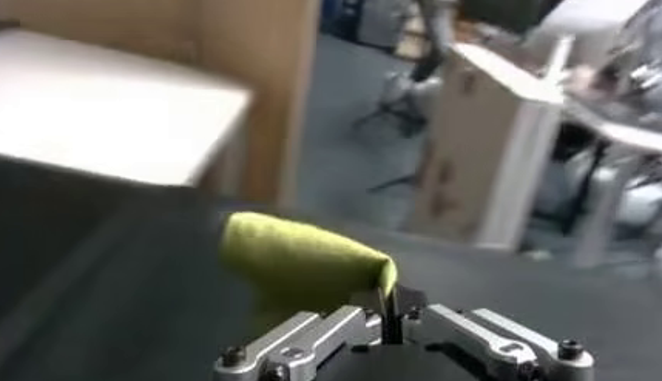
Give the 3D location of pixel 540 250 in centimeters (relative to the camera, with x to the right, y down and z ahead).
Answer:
(100.2, 28.6, 235.3)

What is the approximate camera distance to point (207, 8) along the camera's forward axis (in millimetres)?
1317

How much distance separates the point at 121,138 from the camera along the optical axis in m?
0.796

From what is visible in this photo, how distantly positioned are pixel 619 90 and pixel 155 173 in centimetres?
260.3

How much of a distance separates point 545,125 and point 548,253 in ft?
4.282

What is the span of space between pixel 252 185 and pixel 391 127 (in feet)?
8.077

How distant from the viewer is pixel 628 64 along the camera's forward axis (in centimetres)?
274.7

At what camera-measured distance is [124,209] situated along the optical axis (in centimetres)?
60.7

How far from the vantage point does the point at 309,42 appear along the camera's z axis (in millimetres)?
1051

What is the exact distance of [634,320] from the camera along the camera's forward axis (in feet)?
1.916

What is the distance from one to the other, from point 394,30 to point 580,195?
4.153 metres

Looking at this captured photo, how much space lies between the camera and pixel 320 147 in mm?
3023

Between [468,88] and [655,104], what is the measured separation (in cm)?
173.9

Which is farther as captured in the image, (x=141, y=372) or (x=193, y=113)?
(x=193, y=113)

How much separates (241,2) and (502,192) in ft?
2.633

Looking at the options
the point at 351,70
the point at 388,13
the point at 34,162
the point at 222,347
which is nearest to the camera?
the point at 222,347

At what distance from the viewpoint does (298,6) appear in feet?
3.378

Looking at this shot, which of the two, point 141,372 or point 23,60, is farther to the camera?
point 23,60

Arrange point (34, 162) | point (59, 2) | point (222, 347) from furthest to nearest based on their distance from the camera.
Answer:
point (59, 2) > point (34, 162) > point (222, 347)

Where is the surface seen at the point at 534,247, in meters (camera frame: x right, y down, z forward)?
(0.976, 0.272, 2.362)

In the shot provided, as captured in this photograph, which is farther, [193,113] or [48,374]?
[193,113]

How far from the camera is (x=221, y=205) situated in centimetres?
65.1

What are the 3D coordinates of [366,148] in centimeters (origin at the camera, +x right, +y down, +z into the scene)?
(22.6, -26.0, 314.6)
